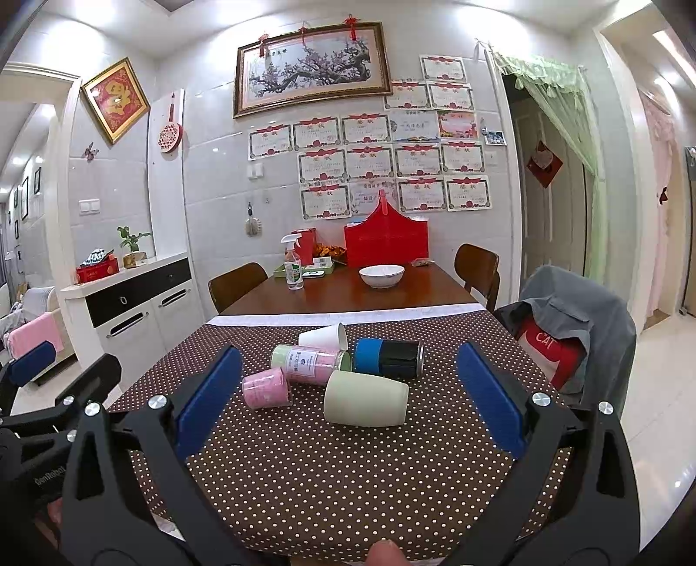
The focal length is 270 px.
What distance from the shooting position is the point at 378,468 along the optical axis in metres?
0.260

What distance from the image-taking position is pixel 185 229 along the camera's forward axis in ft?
5.164

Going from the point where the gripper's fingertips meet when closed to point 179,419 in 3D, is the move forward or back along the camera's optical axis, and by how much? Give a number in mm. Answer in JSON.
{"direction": "back", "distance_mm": 67}

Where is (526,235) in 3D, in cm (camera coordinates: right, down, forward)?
(169.7, -31.8, 216.8)

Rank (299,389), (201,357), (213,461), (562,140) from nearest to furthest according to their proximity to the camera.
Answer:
(213,461), (299,389), (201,357), (562,140)

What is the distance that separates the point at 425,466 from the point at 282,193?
149.2 cm

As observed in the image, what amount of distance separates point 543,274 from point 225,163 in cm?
174.0

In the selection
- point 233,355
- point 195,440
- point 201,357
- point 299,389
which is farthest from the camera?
point 201,357

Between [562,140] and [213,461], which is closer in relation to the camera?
[213,461]

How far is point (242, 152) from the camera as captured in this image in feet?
4.760

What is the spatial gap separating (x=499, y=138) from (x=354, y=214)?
1.025 metres

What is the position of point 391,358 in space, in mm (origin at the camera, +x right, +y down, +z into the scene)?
(70, 149, 428)

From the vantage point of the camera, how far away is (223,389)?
92 mm

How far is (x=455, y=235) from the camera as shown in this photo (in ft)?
4.804

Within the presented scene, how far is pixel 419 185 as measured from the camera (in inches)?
55.95

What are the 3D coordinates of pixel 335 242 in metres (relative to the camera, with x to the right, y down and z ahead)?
(-0.082, -0.150, 1.531)

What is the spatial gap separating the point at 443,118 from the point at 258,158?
3.672ft

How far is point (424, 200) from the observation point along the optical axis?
143.8 centimetres

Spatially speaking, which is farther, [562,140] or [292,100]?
[562,140]

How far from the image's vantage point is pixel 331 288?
1021 millimetres

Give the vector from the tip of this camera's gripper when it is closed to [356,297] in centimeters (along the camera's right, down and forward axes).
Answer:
(2.2, 5.8, 77.4)

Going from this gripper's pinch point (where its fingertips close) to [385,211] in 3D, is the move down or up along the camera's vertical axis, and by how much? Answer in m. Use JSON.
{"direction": "up", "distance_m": 0.309}

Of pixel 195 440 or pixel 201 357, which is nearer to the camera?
pixel 195 440

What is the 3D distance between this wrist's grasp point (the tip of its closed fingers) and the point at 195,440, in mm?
86

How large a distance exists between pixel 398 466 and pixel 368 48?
1.861 m

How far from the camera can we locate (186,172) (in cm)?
149.9

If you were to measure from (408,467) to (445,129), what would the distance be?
5.157 feet
